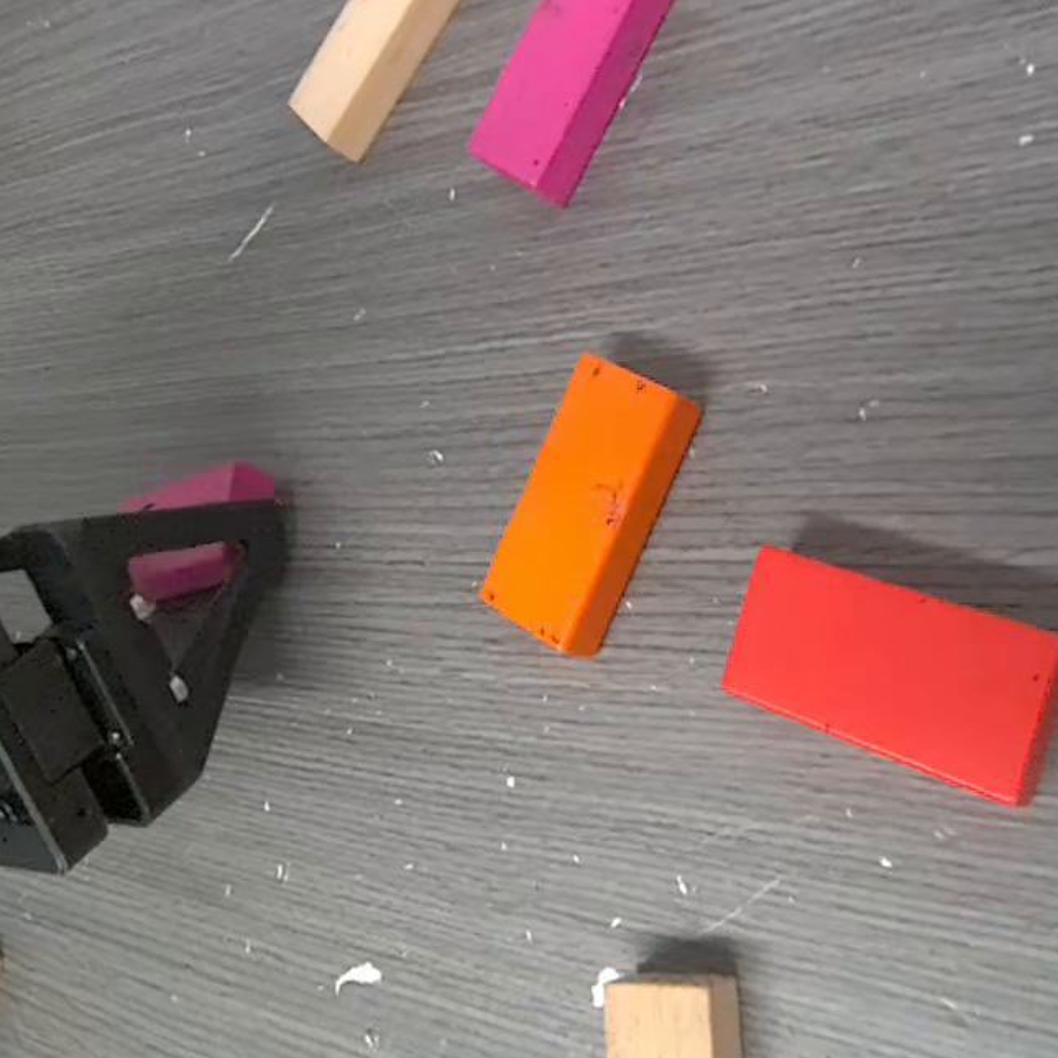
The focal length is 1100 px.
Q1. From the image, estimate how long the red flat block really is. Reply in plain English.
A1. It's about 2.4 in long.

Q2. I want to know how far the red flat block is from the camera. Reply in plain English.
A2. Close to 8.1 in.

